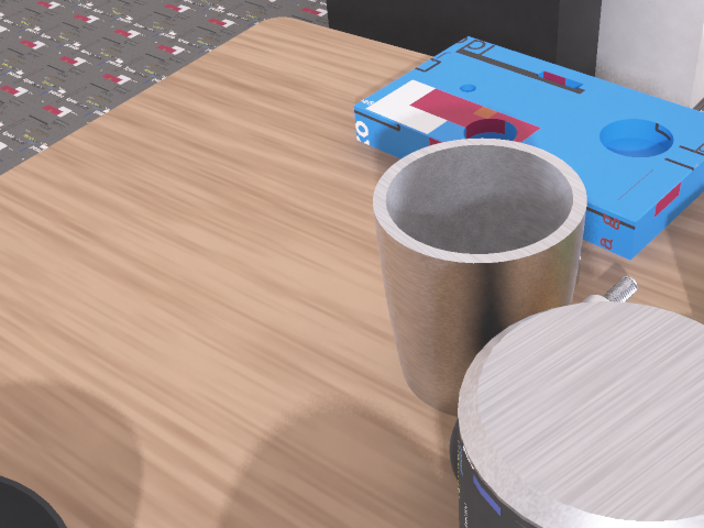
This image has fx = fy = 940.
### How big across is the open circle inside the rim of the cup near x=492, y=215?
around 63 millimeters

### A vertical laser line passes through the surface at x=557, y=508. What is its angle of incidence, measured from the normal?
around 45°

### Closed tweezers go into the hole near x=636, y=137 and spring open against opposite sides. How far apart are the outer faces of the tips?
around 34 millimeters

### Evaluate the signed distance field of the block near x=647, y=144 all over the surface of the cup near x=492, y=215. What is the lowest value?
around 56 millimeters

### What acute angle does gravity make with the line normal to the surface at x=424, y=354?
around 85°

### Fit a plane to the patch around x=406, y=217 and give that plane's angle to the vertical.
around 3°

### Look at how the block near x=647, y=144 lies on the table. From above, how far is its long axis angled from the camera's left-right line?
around 44°

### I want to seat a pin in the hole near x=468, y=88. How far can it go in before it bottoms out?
around 3 millimeters

